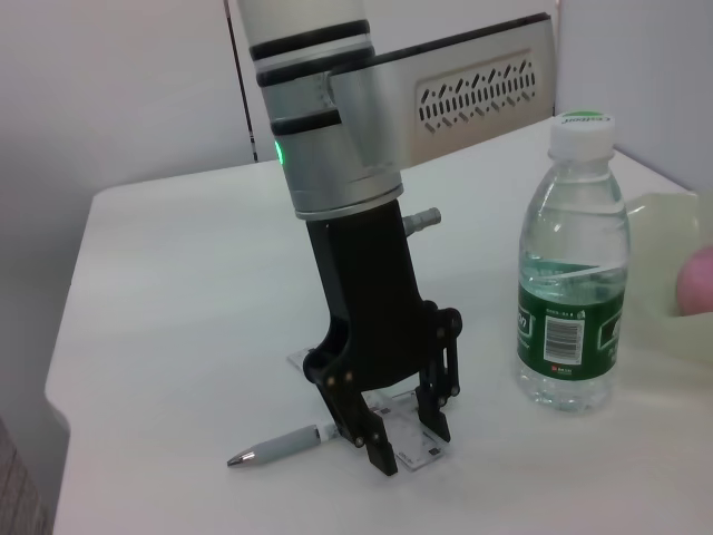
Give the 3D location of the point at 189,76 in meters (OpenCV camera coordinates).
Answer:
(-0.211, -0.234, 0.825)

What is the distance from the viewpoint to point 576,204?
0.358 m

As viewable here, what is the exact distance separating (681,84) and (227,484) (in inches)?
22.29

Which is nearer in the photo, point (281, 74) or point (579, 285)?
point (281, 74)

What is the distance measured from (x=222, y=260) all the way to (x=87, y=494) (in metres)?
0.282

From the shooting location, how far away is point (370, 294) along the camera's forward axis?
32.3cm

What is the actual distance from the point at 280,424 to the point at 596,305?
0.205 m

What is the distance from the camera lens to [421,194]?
733 mm

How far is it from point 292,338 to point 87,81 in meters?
0.461

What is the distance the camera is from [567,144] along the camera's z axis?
345mm

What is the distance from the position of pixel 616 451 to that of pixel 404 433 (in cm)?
12.1

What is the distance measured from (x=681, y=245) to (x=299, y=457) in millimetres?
346

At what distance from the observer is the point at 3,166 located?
0.788 m

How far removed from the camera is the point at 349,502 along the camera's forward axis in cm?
36.9

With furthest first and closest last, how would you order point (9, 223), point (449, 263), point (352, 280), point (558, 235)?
point (9, 223), point (449, 263), point (558, 235), point (352, 280)

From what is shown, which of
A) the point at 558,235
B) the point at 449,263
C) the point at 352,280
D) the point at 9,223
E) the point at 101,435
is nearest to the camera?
the point at 352,280

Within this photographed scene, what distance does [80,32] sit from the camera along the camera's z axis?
76.0 cm

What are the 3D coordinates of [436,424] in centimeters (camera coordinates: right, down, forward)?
(4.2, 9.1, 39.7)

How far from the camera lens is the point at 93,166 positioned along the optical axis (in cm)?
82.2

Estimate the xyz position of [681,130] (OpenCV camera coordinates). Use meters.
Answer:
(0.317, -0.138, 0.681)

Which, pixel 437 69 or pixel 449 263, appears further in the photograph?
pixel 449 263

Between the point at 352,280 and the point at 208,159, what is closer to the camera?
the point at 352,280

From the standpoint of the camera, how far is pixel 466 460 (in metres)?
0.388
